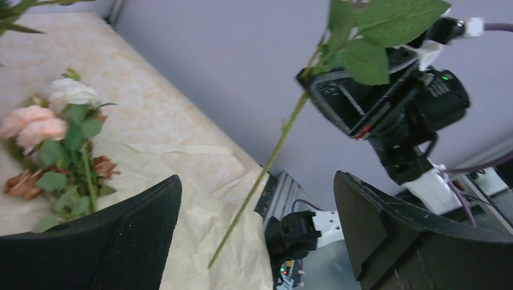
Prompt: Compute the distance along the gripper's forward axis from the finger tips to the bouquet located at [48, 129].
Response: Approximately 7.7 inches.

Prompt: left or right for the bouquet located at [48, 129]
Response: Left.

